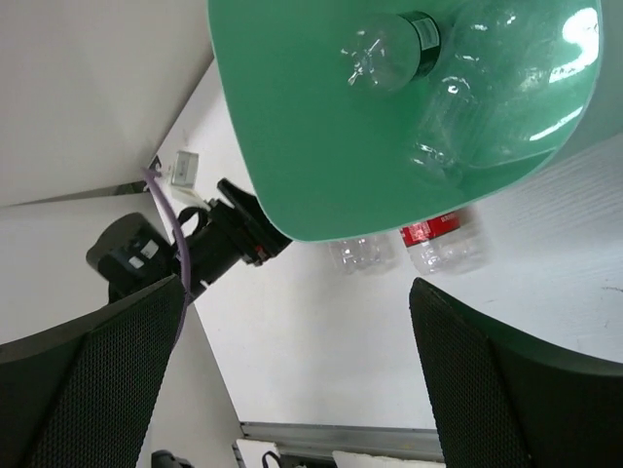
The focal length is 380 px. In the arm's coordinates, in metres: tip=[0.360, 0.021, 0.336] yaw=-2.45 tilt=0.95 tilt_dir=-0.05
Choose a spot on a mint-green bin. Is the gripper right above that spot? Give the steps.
Mint-green bin: at (360, 158)
Where the gripper would land: (545, 190)
Error right in the image ≈ -0.097 m
Error up in the image ≈ 0.031 m
Image right, in the arm's axes = (cos(yaw), sin(yaw)) = (cos(-2.45), sin(-2.45)) = (-0.770, -0.638)
Image up, in the arm's axes = (-sin(yaw), cos(yaw)) = (0.638, -0.770)
Move = error right * image right + error up * image up = -0.097 * (-0.770, -0.638) + 0.031 * (0.638, -0.770) = (0.094, 0.038) m
Goal = tip + move = (0.360, 0.021) + (0.094, 0.038) = (0.454, 0.059) m
Distance to move = sqrt(0.094^2 + 0.038^2) = 0.101 m
Lined up (within 0.02 m)? 0.101 >= 0.02, so no
